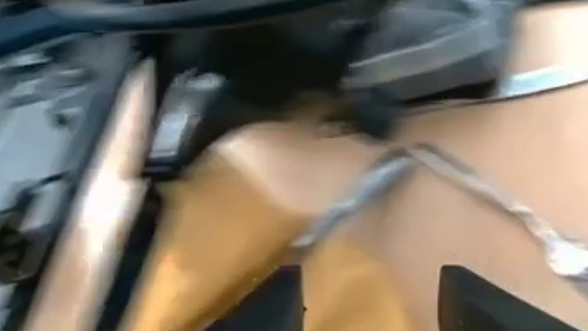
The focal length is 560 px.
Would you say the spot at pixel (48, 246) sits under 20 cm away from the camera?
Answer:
No
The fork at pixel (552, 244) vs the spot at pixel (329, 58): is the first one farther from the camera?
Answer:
Yes
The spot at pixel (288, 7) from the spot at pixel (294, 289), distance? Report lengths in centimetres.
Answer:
11.9 cm
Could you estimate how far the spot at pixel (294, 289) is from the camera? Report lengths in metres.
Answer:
0.091 m
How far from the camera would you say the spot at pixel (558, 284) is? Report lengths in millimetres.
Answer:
292 mm
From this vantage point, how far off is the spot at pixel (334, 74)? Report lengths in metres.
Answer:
0.203 m
